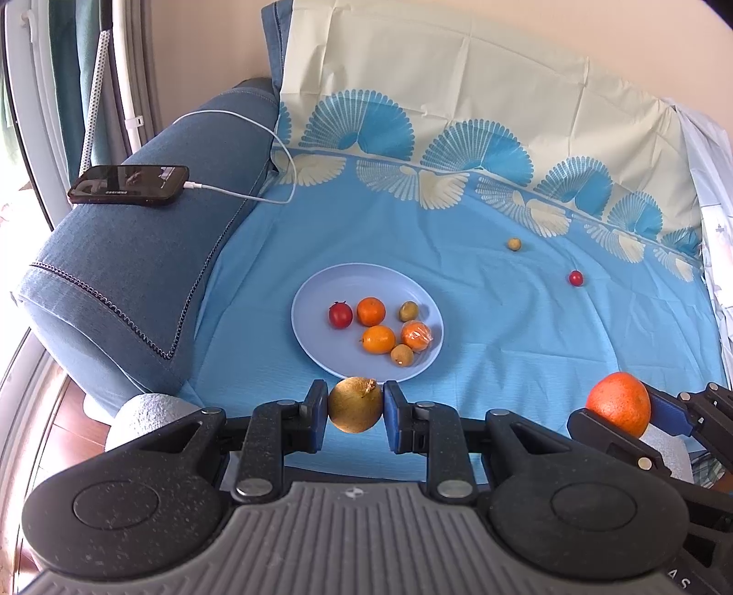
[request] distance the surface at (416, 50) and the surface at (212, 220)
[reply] Roughly 56.2 cm in a straight line.
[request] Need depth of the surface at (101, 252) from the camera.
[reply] 27.0 cm or so.
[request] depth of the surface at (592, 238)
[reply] 69.4 cm.
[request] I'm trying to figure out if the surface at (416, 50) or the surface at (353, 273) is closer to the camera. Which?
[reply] The surface at (353, 273).
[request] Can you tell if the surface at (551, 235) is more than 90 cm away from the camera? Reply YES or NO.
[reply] NO
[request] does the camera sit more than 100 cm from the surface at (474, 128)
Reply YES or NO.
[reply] NO
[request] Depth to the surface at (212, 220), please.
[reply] The camera is 43.9 cm from the surface at (212, 220).
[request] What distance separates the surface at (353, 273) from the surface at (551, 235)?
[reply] approx 48.8 cm
